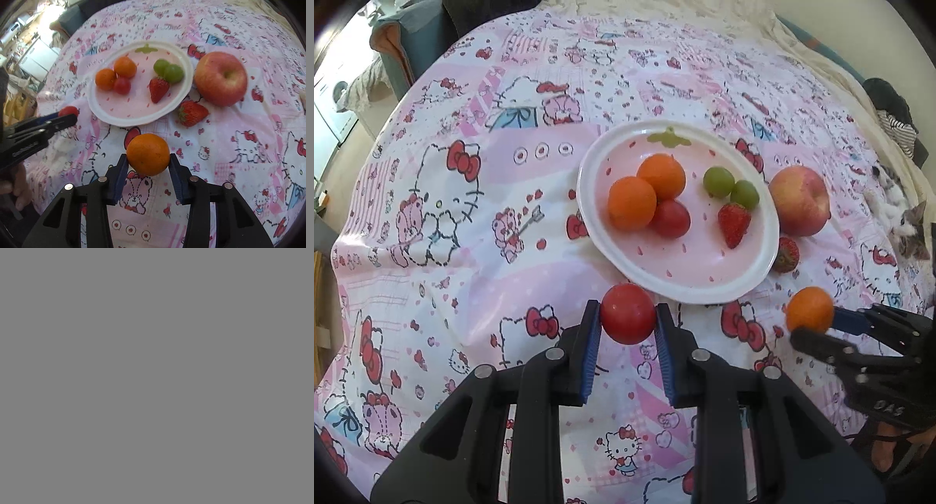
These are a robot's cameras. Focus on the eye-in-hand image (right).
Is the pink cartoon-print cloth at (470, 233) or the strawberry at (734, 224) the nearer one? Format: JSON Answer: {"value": "pink cartoon-print cloth"}
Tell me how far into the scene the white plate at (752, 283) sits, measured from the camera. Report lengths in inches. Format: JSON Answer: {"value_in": 7.0}
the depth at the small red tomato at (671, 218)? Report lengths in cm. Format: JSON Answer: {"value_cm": 18.9}
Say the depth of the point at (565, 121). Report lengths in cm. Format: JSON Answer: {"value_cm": 21.4}
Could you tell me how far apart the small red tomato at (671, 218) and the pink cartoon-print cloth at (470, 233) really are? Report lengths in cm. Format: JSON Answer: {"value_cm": 16.9}
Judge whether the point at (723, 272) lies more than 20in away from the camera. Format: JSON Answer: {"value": false}
